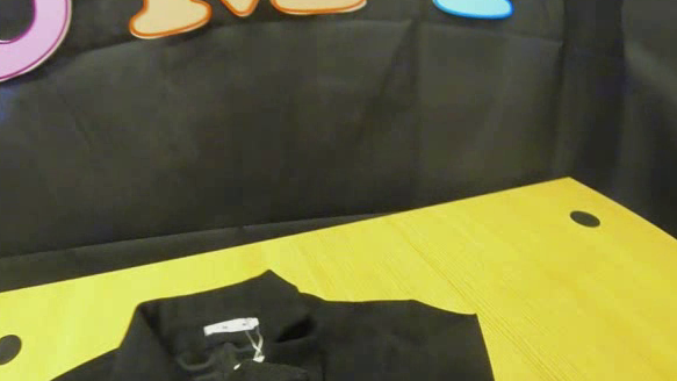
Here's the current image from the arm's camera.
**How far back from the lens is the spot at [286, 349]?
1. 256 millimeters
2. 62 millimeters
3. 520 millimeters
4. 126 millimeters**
1

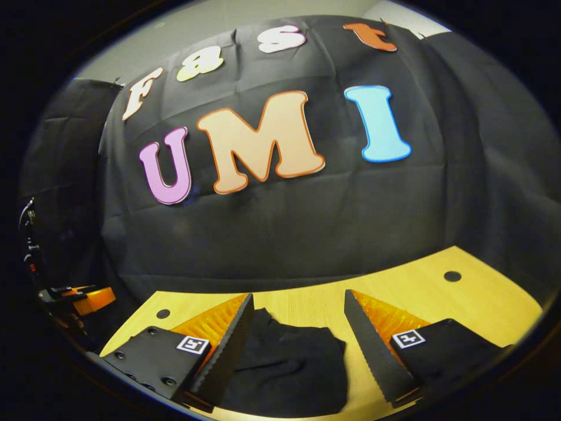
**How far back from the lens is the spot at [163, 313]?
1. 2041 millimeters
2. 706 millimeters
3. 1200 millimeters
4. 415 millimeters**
4

